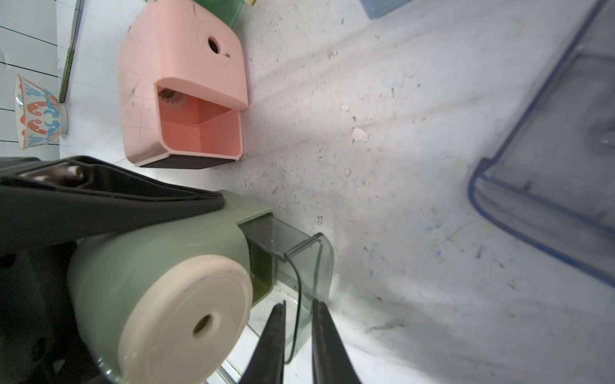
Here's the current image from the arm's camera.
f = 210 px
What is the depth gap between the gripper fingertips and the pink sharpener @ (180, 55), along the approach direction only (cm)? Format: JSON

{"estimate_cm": 6.0}

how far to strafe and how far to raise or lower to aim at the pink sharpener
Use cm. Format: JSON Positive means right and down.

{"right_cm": -5.9, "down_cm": -9.7}

